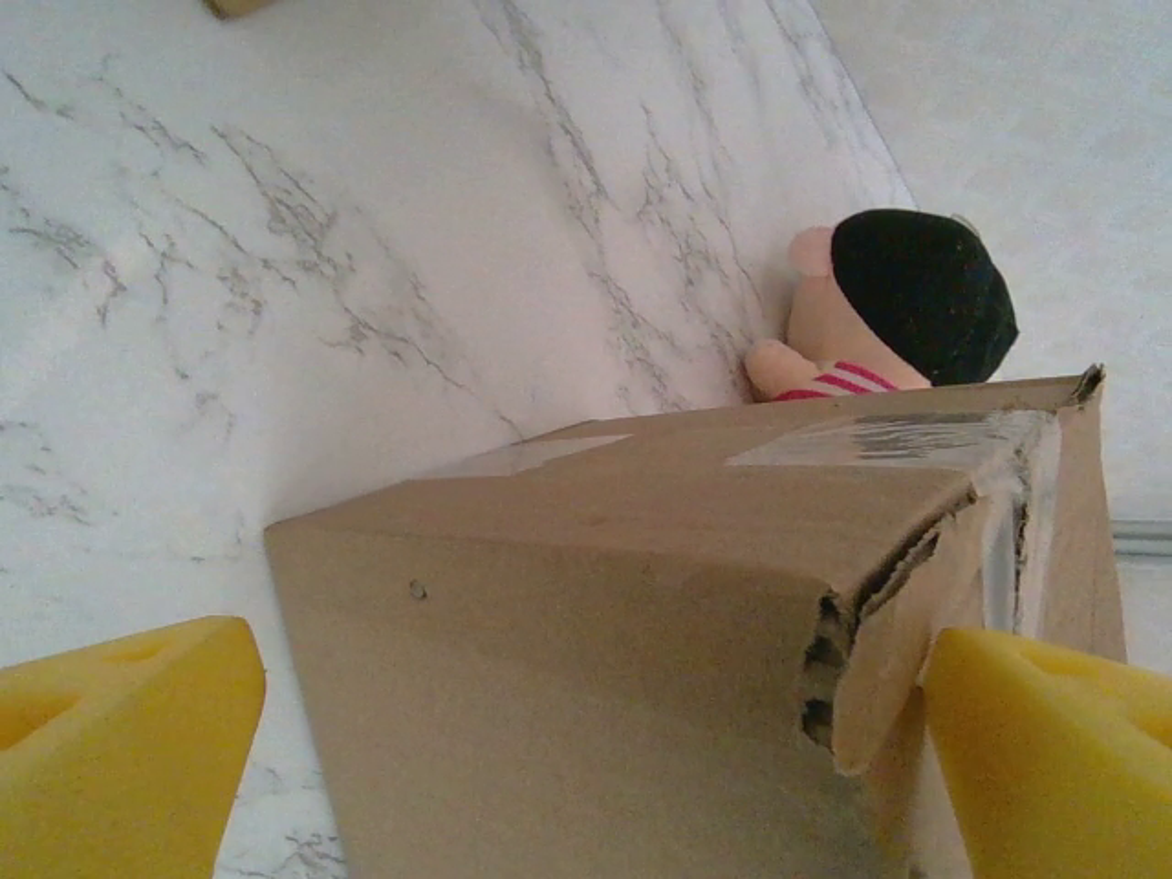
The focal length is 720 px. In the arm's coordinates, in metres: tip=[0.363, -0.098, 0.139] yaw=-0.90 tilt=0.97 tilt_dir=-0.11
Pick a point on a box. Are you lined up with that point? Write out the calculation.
Box: at (599, 649)
Spot straight below the gripper: (239, 586)
Gap right in the picture ≈ 0.006 m
Gap up in the picture ≈ 0.000 m
Picture right, in the arm's axes = (cos(yaw), sin(yaw)) = (cos(-0.90), sin(-0.90)) = (0.622, -0.783)
Picture up, in the arm's axes = (-sin(yaw), cos(yaw)) = (0.783, 0.622)
Move = gap right × picture right + gap up × picture up = 0.006 × (0.622, -0.783) + 0.000 × (0.783, 0.622) = (0.004, -0.005) m
Target = tip + move = (0.363, -0.098) + (0.004, -0.005) = (0.367, -0.103) m
Distance to move = √(0.004² + (-0.005)²) = 0.006 m
Lined up (within 0.02 m)? 0.006 < 0.02, so yes
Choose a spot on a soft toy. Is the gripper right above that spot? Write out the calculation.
Soft toy: at (901, 301)
Spot straight below the gripper: (239, 586)
Gap right in the picture ≈ 0.253 m
Gap up in the picture ≈ 0.118 m
Picture right, in the arm's axes = (cos(yaw), sin(yaw)) = (cos(-0.90), sin(-0.90)) = (0.622, -0.783)
Picture up, in the arm's axes = (-sin(yaw), cos(yaw)) = (0.783, 0.622)
Move = gap right × picture right + gap up × picture up = 0.253 × (0.622, -0.783) + 0.118 × (0.783, 0.622) = (0.250, -0.125) m
Target = tip + move = (0.363, -0.098) + (0.250, -0.125) = (0.613, -0.223) m
Distance to move = √(0.250² + (-0.125)²) = 0.280 m
Lined up (within 0.02 m)? 0.280 ≥ 0.02, so no
